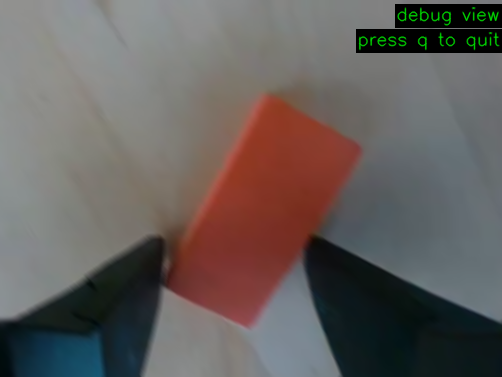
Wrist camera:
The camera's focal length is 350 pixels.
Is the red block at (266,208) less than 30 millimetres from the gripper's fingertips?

Yes

